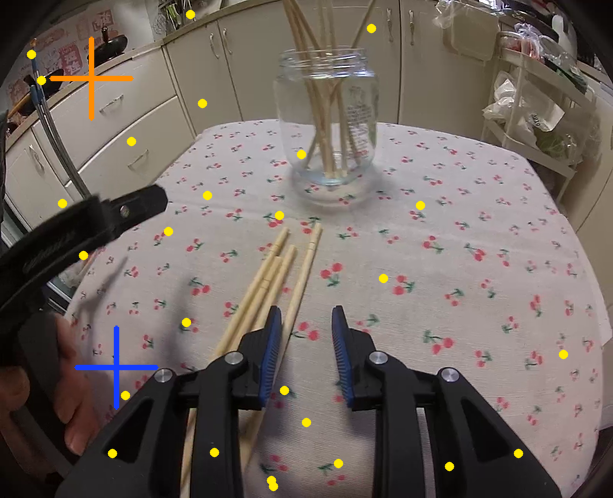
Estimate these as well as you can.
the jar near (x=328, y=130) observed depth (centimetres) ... 16
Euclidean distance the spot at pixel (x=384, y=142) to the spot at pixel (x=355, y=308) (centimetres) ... 21
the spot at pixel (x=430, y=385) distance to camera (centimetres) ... 7
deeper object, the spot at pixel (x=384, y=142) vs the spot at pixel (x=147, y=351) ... spot at pixel (x=384, y=142)
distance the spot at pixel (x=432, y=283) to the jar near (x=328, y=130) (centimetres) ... 13
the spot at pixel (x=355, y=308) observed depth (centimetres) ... 13
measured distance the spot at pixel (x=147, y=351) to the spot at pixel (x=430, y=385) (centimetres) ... 17
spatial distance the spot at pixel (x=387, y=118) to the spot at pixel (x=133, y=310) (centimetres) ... 101
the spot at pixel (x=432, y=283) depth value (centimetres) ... 14
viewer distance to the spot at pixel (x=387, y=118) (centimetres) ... 81
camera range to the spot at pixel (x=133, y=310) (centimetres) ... 14
